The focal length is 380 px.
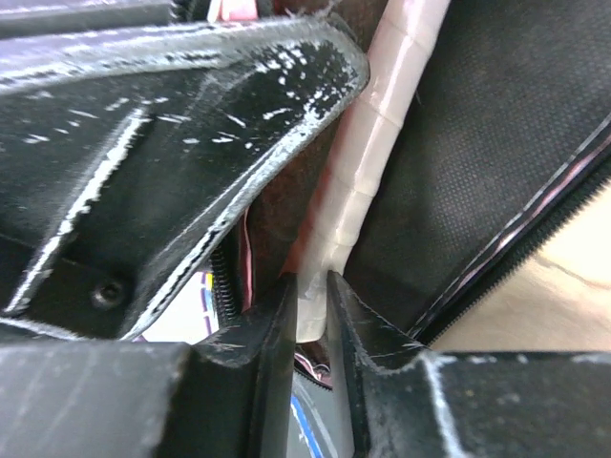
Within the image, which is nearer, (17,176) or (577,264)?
(17,176)

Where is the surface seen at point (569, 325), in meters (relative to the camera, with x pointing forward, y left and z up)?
(0.102, -0.071, -0.025)

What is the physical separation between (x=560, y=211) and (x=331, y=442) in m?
0.166

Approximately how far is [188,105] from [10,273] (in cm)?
5.0

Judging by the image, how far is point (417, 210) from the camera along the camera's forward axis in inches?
5.75

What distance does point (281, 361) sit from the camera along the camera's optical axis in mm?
82

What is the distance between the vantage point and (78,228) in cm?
7.4

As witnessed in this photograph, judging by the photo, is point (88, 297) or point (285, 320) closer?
point (88, 297)

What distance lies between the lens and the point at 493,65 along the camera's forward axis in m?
0.117

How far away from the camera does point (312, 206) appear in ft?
0.464

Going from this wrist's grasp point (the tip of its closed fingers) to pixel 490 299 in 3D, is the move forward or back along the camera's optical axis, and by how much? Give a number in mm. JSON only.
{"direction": "back", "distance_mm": 27}

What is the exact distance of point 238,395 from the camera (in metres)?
0.049

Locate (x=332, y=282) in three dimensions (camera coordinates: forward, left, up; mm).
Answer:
(127, -7, -16)

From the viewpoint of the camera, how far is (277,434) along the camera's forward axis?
0.078 meters

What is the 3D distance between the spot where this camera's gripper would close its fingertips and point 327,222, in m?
0.026

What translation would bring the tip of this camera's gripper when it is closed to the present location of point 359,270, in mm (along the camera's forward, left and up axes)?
(28, -23, 1)

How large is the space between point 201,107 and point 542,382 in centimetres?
6.0

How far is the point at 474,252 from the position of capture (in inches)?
4.98

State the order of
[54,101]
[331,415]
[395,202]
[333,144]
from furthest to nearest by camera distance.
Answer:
[331,415] → [395,202] → [333,144] → [54,101]

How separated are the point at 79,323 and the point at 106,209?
27mm

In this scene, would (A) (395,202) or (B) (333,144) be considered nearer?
(B) (333,144)

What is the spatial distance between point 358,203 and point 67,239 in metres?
0.092

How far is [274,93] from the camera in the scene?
6.3 cm

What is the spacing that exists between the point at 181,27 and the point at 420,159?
107 mm

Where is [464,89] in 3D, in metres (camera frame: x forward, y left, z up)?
(0.126, -0.051, 0.049)

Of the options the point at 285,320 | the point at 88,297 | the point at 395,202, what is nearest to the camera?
the point at 88,297

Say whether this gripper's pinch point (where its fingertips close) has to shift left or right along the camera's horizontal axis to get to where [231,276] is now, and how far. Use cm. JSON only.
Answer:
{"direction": "left", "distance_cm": 2.6}
